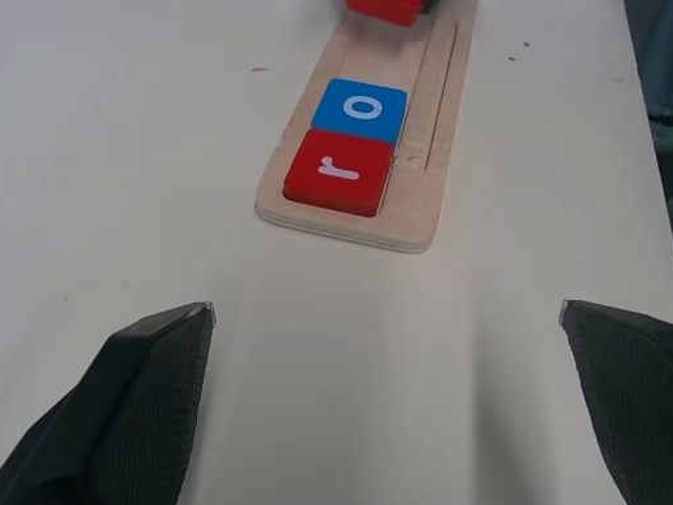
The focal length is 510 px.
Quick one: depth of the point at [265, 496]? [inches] about 4.6 in
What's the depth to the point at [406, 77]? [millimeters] about 211 mm
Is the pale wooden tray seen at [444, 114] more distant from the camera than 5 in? yep
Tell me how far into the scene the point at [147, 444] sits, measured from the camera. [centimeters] about 7.1 cm
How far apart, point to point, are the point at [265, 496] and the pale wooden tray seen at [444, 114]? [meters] about 0.146 m
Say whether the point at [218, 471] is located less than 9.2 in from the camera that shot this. yep
